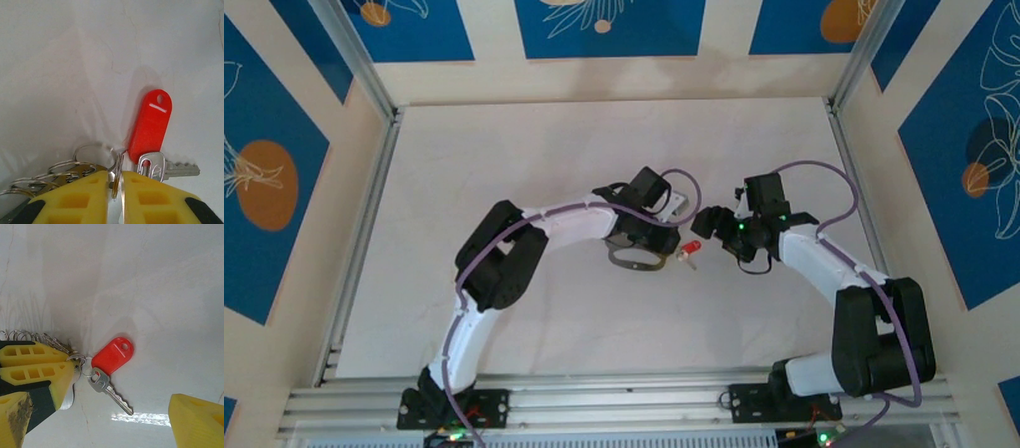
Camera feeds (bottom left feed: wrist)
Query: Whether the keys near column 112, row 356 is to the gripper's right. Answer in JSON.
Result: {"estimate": true}
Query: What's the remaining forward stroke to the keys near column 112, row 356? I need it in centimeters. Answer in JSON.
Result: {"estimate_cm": 6.6}
